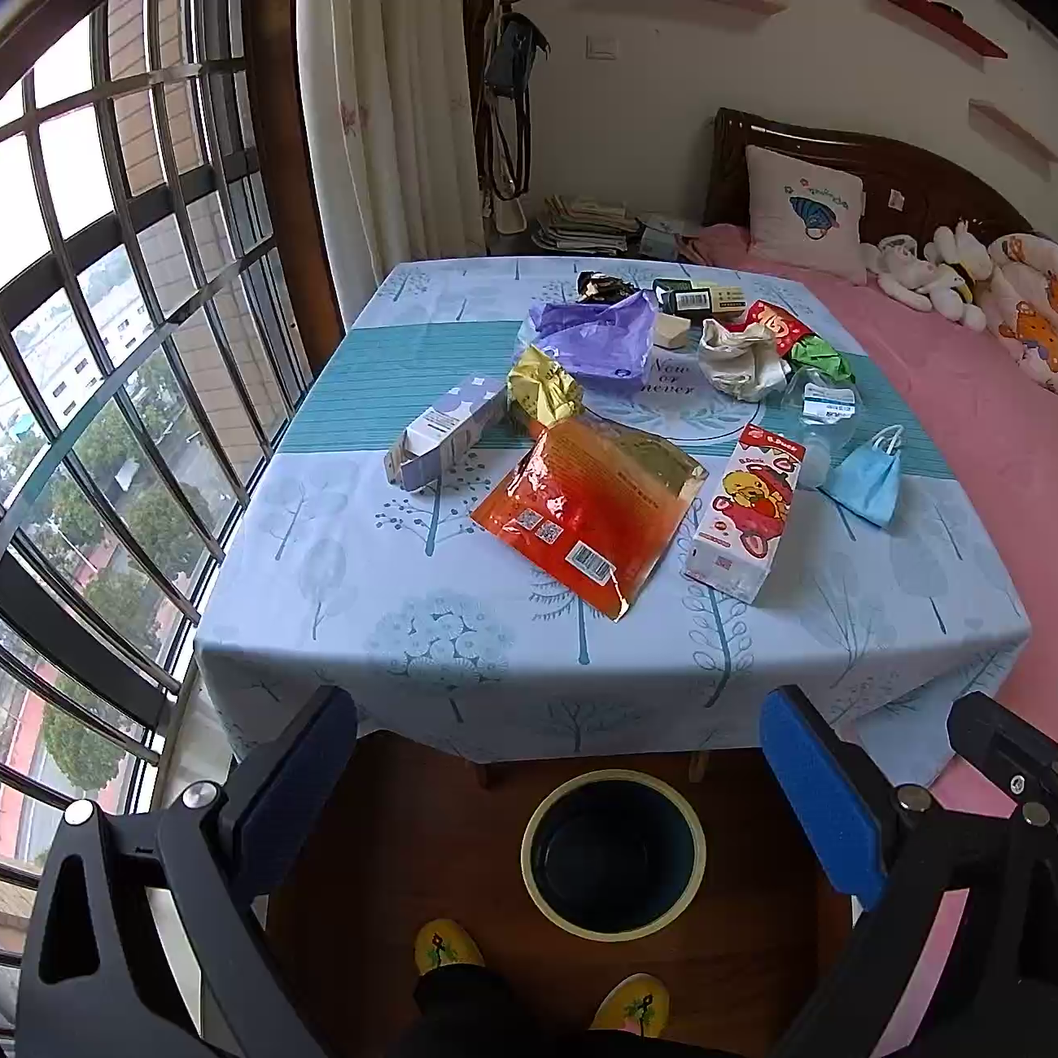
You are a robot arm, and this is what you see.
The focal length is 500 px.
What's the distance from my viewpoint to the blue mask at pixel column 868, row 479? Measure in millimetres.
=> 351 mm
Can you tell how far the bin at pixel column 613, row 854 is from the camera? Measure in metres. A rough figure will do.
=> 0.72 m
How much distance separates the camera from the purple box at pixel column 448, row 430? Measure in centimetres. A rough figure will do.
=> 35 cm
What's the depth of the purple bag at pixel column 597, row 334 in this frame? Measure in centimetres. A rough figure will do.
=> 43 cm
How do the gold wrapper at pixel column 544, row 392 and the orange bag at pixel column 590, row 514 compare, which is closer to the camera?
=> the orange bag
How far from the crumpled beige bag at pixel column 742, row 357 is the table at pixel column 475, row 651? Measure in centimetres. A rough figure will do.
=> 35 cm
